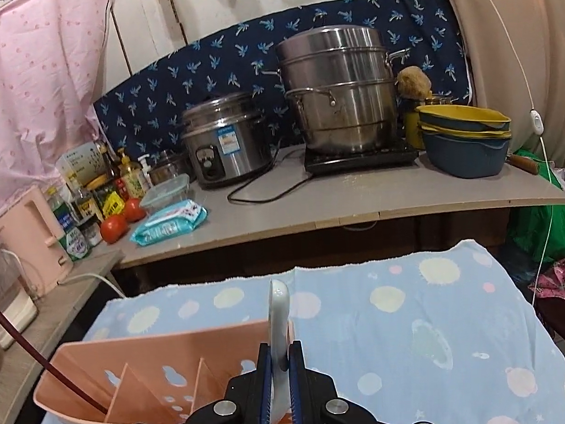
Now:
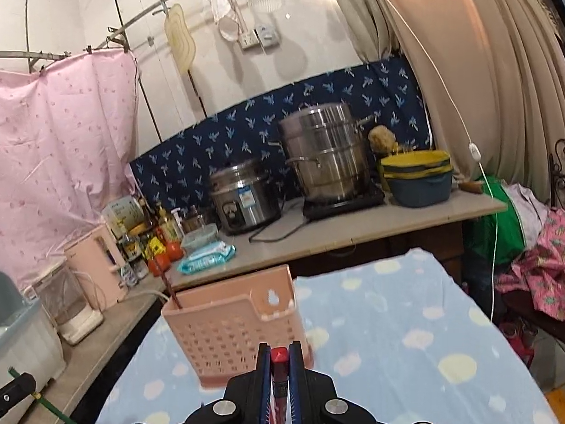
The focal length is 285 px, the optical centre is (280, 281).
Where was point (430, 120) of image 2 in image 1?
[471, 73]
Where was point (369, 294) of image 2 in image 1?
[418, 326]
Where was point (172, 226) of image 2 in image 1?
[136, 177]
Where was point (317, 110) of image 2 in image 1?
[333, 29]
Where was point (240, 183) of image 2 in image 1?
[221, 122]
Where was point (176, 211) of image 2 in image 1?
[144, 158]
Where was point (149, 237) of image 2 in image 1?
[107, 191]
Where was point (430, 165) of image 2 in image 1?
[488, 126]
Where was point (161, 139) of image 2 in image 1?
[131, 73]
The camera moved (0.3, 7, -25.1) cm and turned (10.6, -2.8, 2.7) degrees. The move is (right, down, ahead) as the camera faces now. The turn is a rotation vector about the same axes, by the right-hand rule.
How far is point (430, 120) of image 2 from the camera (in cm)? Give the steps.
In image 1: (471, 73)
Lens distortion: too large to triangulate
Estimated depth ~ 90.8 cm
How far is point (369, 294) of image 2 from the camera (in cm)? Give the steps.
In image 1: (418, 326)
Lens distortion: too large to triangulate
Estimated depth ~ 51.8 cm
